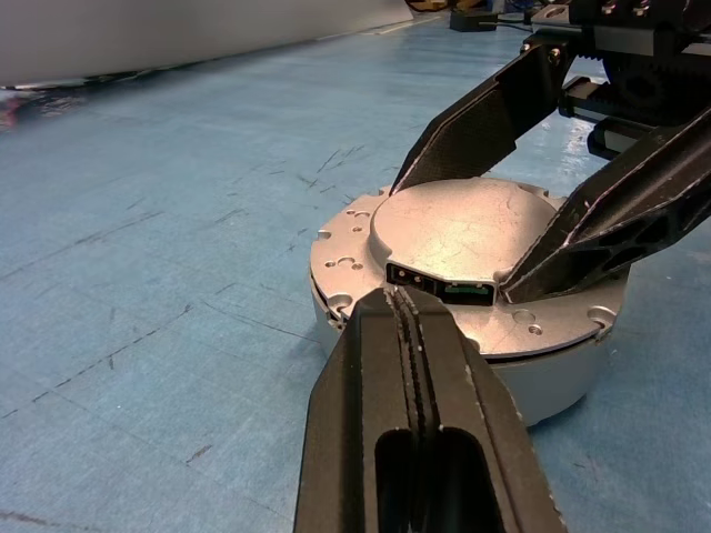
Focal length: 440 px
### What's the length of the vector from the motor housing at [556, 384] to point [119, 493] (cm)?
10.7 centimeters

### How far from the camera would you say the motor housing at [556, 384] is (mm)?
103 millimeters

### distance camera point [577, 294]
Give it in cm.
10.6 centimeters

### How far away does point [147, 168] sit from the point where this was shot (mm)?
271 millimeters

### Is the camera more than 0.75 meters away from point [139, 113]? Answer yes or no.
no

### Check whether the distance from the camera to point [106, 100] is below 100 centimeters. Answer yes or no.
yes

